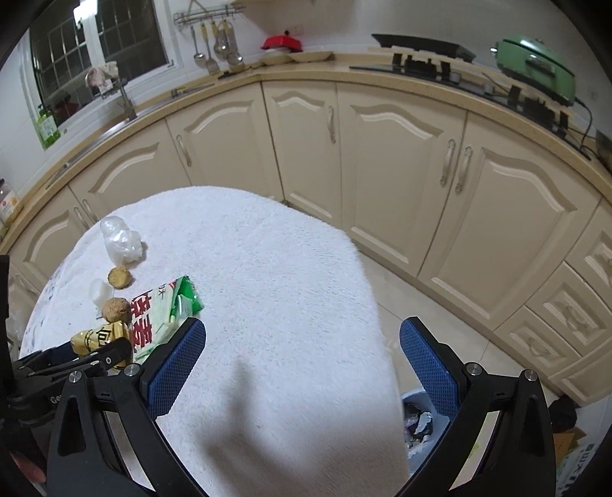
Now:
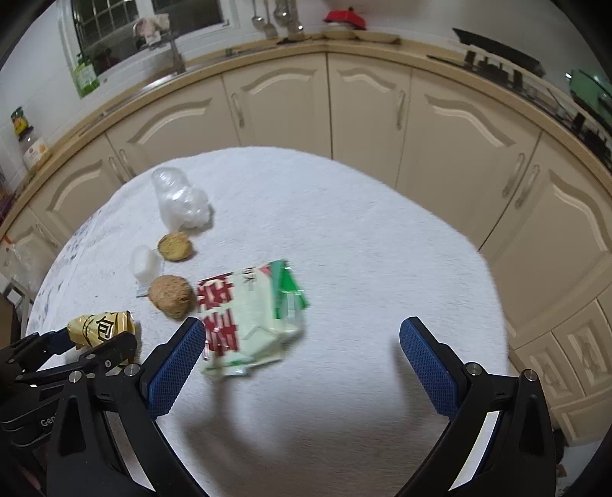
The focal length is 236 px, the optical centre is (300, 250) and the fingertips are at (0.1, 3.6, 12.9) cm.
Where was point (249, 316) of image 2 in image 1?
[159, 317]
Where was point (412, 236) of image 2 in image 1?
[290, 241]
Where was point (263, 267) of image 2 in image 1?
[171, 282]
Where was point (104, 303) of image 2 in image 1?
[75, 327]
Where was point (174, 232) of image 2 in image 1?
[118, 266]
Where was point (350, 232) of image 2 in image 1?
[239, 247]
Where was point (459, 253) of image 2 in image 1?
[330, 247]
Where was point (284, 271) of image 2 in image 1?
[183, 283]
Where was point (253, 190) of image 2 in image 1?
[174, 226]
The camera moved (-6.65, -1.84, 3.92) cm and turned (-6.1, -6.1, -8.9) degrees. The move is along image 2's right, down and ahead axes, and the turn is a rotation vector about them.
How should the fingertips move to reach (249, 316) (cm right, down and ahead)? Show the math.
In image 1: (159, 317)
Lens distortion: too large to triangulate
Depth ~ 12.5 cm
Right of the camera ~ -2.8 cm
Down from the camera ~ 3.7 cm
Offset = (right, down, depth) - fingertips = (-2.8, 3.7, 12.5) - (0.1, 3.6, 12.9) = (-2.9, 0.1, -0.4) cm
Between the fingers? maybe
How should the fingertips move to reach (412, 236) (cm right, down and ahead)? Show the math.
In image 1: (290, 241)
Lens distortion: too large to triangulate
Depth ~ 15.9 cm
Right of the camera ~ 8.2 cm
Down from the camera ~ -1.0 cm
Offset = (right, down, depth) - fingertips = (8.2, -1.0, 15.9) - (0.1, 3.6, 12.9) = (8.1, -4.6, 3.0) cm
Between the fingers? no
